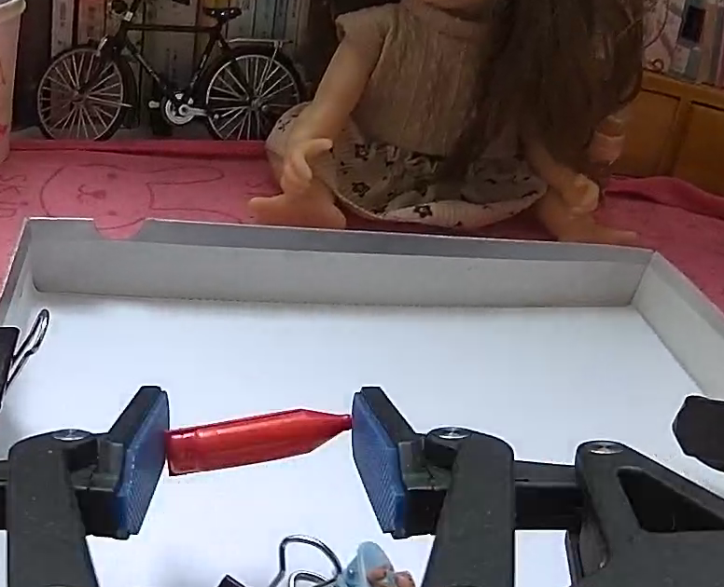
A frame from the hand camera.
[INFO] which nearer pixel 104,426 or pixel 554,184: pixel 104,426
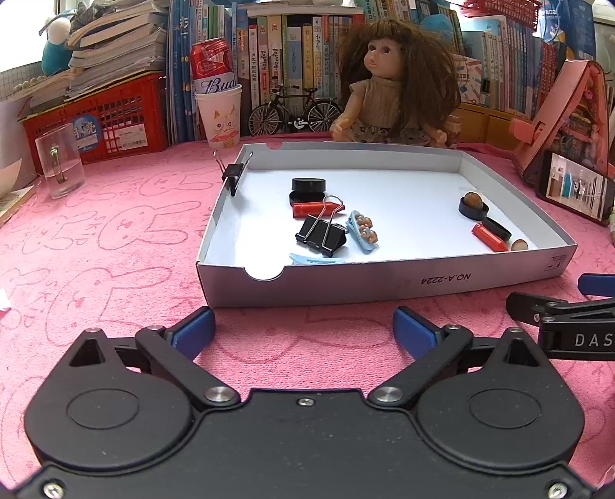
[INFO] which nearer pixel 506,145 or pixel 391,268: pixel 391,268
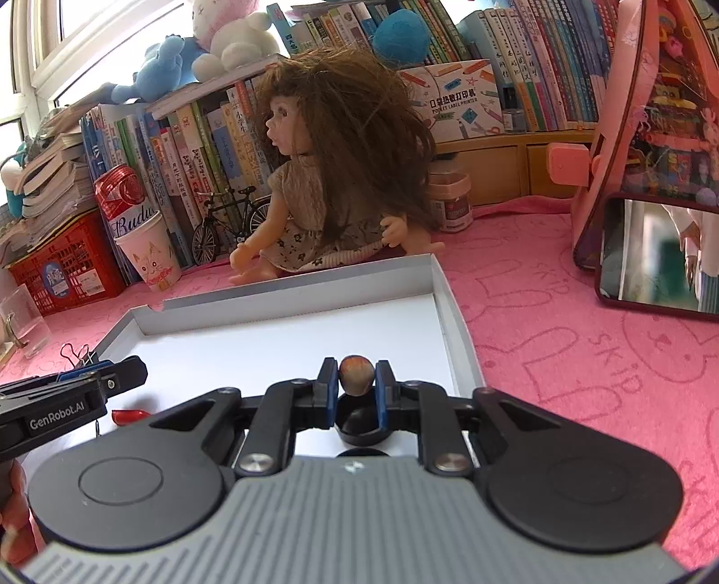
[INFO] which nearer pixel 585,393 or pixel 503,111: pixel 585,393
